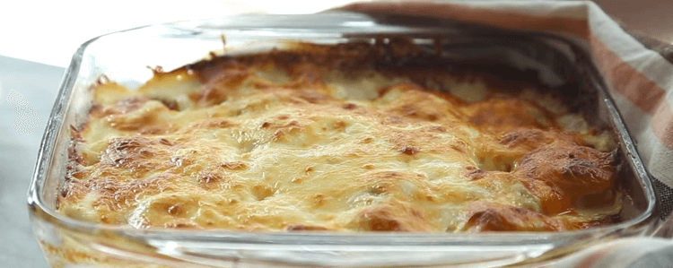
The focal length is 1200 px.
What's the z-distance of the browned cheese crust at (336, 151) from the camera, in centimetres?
The depth is 44.1 cm.
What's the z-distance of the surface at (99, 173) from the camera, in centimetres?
The depth is 43.1 cm.
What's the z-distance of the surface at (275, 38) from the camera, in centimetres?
The depth is 53.2 cm.
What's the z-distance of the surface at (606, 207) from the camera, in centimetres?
The depth is 42.3 cm.
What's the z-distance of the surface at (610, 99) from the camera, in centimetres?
The depth is 46.4 cm.
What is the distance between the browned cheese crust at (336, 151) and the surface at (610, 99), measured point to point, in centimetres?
11.1 cm
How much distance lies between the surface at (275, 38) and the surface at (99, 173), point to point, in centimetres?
Close to 13.0 cm.
